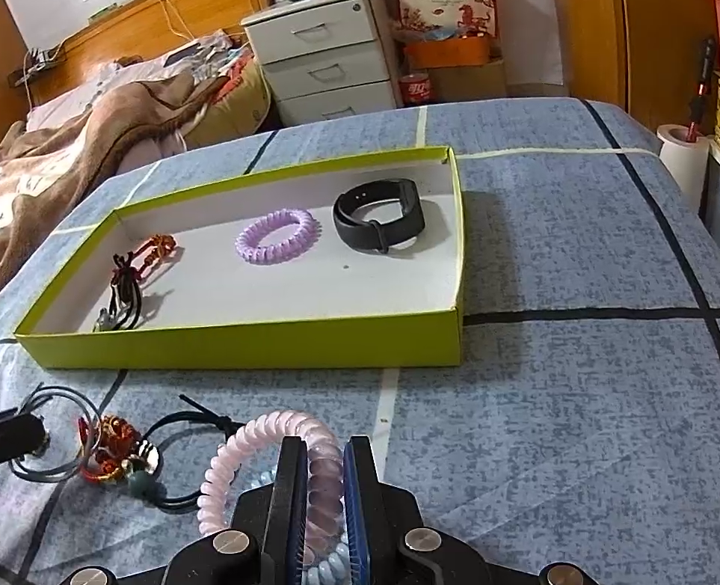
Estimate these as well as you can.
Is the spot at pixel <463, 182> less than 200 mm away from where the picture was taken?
no

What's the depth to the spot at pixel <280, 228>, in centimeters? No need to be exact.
31 cm

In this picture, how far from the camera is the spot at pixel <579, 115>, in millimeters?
348 mm

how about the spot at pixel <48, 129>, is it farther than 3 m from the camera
no

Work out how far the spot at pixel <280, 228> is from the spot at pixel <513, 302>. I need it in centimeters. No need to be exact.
17 cm

